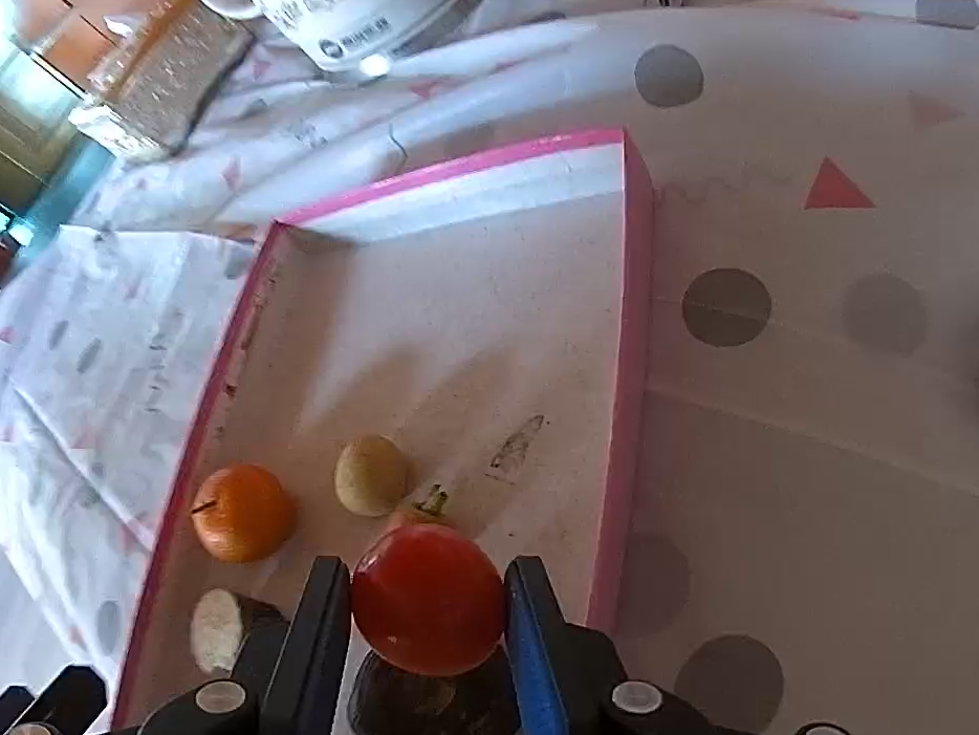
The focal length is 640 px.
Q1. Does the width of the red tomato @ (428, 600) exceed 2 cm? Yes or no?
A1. Yes.

